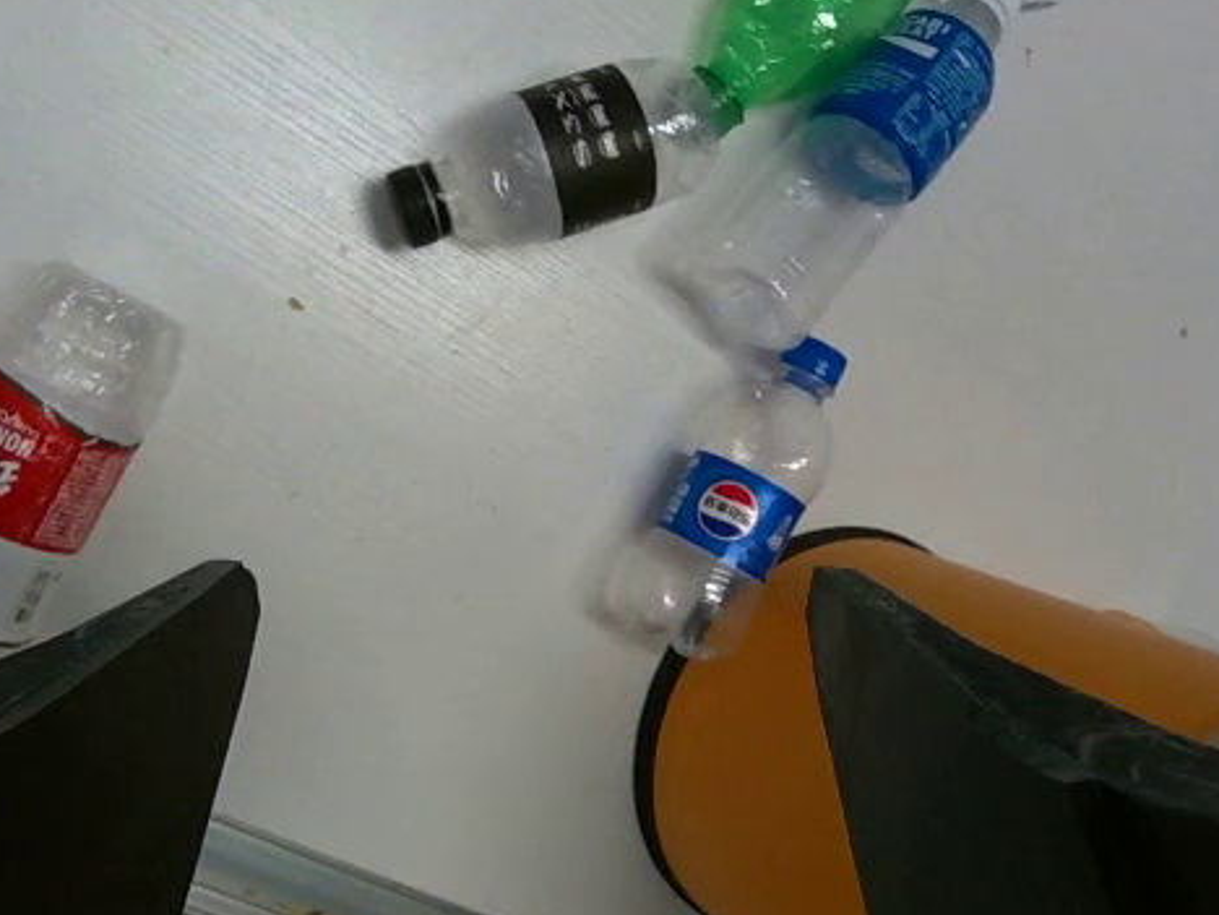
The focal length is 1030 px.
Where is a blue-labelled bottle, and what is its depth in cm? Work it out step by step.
Position in the image: (772, 256)
Edge pixels: (709, 322), (1019, 6)
Size in pixels = √((1019 - 709)² + (322 - 6)²) = 443 px
Physical size ≈ 22.2 cm
Distance from the camera = focal length · physical size / size in pixels = 1030 · 22.2 / 443 = 51.6 cm
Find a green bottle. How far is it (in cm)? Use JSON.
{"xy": [795, 22], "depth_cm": 44.1}
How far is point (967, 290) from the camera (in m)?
0.55
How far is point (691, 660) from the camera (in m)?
0.51
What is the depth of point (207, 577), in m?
0.14
